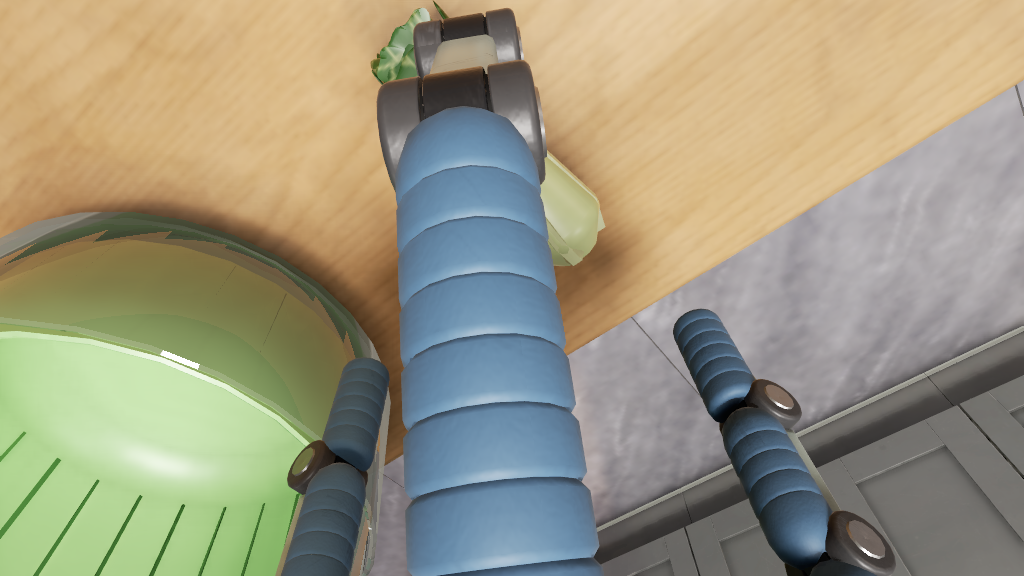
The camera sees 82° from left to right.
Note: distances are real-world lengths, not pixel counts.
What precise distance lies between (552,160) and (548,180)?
0.012m

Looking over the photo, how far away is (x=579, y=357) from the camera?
53.86 inches

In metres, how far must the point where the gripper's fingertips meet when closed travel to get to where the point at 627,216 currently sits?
0.153

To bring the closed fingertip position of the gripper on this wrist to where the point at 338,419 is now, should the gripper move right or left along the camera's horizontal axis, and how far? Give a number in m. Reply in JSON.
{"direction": "left", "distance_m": 0.052}

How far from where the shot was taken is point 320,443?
0.548ft

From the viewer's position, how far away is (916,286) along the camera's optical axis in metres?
1.285

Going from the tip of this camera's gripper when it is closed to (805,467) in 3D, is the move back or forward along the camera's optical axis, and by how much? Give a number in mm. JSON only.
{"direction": "back", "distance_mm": 35}

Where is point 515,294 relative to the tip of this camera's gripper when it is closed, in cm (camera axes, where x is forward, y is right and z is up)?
(-12.4, -0.1, -0.4)

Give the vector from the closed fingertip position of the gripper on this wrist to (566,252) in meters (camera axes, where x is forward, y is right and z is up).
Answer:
(0.094, 0.024, 0.013)

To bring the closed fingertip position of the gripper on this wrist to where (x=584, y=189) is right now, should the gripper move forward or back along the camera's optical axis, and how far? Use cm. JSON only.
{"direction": "forward", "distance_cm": 9.8}

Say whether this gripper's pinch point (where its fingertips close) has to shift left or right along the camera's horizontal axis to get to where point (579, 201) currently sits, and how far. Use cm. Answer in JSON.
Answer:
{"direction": "right", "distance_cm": 2.9}

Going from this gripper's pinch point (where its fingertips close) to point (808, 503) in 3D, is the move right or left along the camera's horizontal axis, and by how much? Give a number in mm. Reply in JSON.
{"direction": "right", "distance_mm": 65}

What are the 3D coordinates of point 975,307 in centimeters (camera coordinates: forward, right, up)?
(132.5, 104.3, -4.4)

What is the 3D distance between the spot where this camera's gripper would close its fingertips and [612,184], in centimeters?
14.4

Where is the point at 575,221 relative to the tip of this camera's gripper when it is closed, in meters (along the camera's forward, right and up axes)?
(0.089, 0.027, 0.027)

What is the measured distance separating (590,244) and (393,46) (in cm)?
12.2

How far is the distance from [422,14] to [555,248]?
0.111 meters

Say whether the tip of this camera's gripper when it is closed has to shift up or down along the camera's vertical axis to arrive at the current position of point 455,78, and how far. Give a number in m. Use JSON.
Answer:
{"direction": "up", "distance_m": 0.020}

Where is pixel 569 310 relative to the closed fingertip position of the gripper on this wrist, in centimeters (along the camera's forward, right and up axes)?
(17.1, 3.3, -1.6)

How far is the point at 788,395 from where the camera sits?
162 millimetres
